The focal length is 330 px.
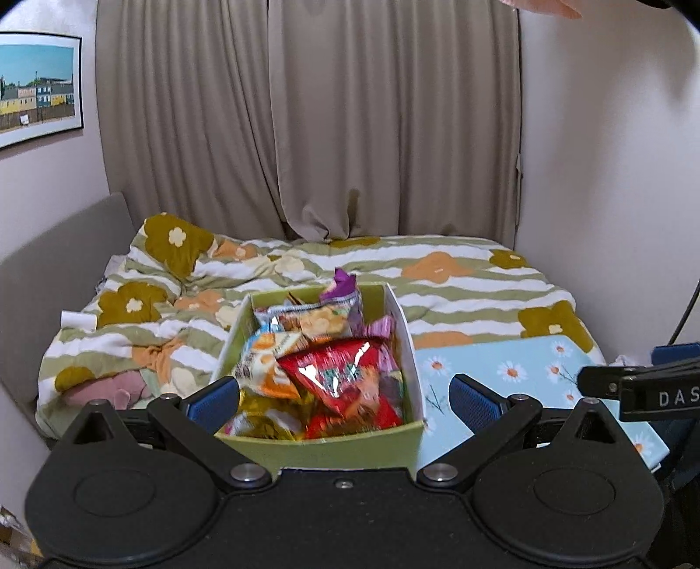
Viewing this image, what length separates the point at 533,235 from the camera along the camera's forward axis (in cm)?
133.8

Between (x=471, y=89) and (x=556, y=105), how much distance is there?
399 millimetres

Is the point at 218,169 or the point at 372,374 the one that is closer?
the point at 372,374

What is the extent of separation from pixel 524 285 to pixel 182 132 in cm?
154.7

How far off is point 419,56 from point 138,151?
1347 mm

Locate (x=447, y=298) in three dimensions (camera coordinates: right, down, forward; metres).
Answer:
(0.323, -0.010, 1.017)

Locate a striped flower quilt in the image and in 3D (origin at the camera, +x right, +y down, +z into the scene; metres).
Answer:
[460,276], at (0.405, -0.089, 1.119)

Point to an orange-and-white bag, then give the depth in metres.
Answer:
(263,359), 0.331 metres

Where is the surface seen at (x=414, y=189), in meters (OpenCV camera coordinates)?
(0.306, -0.510, 1.405)

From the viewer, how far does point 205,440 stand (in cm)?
7.1

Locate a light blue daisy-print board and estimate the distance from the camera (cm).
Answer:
(525, 372), 50.9 cm

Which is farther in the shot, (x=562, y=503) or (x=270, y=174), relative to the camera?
(x=270, y=174)

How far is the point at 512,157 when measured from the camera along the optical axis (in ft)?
4.276

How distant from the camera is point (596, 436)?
0.071 meters

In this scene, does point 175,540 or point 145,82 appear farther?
point 145,82

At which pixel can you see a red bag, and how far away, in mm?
(346, 377), 340 mm

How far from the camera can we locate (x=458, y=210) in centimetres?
145.7

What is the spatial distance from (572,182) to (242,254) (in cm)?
137.2

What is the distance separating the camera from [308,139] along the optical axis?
1.252 meters

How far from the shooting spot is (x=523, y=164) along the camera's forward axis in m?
1.317

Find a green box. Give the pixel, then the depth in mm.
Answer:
(333,447), 309 mm

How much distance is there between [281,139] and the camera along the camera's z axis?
1215mm

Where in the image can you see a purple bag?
[344,287]
